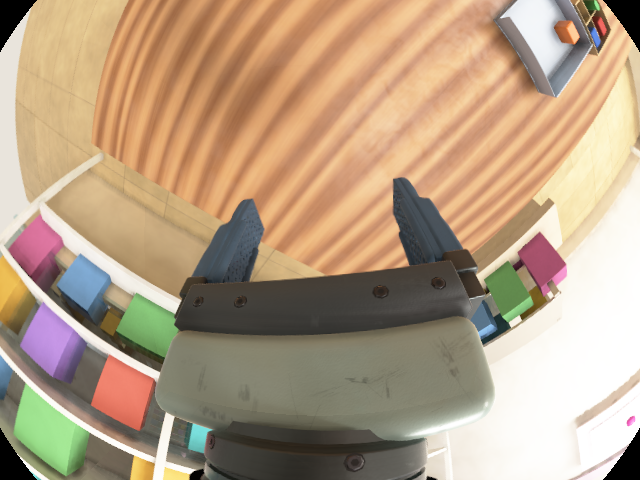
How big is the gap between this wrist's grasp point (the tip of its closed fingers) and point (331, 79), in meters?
0.22

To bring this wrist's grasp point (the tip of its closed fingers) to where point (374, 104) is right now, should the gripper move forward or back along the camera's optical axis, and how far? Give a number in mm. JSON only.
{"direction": "forward", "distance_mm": 123}

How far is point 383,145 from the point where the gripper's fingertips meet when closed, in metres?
0.22

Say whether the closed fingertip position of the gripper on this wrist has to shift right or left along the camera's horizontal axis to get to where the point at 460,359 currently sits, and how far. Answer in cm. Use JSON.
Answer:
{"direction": "right", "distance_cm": 3.0}

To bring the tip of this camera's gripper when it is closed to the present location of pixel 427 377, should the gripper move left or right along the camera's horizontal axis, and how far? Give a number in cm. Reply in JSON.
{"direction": "right", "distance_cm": 2.1}

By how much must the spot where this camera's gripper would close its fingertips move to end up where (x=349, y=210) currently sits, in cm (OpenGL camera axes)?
(5.0, 2.8, -24.1)

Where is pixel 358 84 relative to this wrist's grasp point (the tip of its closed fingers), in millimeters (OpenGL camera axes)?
(51, 193, -105)

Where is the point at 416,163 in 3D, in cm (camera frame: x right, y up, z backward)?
(15.8, 12.5, -32.8)

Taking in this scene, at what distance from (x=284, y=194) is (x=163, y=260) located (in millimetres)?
1344

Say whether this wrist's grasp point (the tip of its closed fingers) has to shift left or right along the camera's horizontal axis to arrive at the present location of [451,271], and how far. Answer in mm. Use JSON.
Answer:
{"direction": "right", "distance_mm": 38}

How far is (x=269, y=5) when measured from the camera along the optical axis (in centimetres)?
17.8

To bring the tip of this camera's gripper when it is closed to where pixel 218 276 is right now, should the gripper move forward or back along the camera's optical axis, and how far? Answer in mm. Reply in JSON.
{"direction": "back", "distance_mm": 57}

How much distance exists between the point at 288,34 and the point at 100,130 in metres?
0.43

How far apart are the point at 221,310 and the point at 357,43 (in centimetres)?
33.6

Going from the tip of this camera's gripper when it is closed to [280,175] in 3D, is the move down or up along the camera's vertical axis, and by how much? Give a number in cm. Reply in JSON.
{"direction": "up", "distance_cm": 8.2}

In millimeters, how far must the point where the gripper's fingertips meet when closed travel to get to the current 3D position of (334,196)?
230

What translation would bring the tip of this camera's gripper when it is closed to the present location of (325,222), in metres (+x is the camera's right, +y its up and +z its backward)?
(0.007, 0.008, -0.259)

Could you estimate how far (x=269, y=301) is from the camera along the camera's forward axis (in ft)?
0.21

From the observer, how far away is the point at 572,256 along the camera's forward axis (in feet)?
4.39

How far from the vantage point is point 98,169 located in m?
1.13
